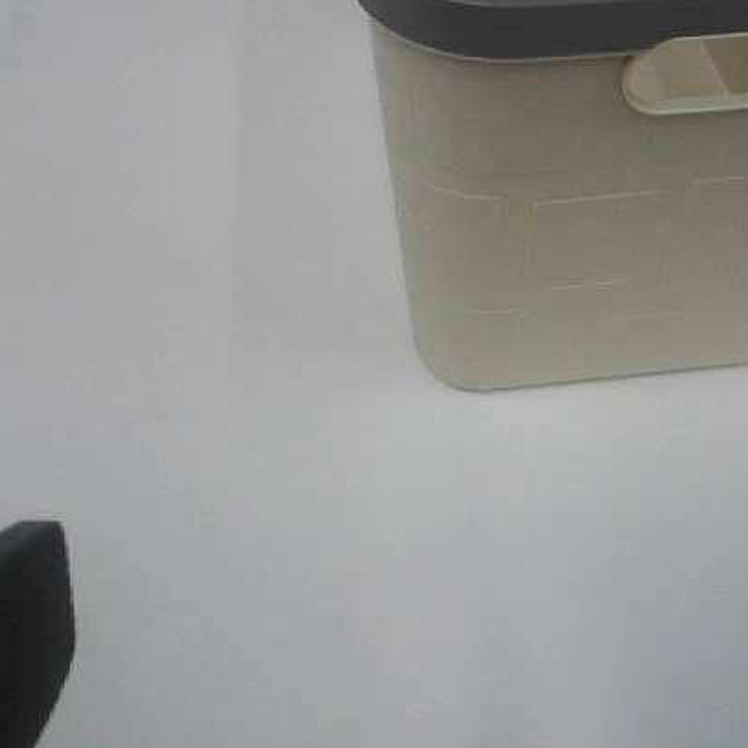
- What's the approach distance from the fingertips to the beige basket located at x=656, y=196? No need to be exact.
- Roughly 21 centimeters.
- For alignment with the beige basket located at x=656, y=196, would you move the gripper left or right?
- Hmm, right.
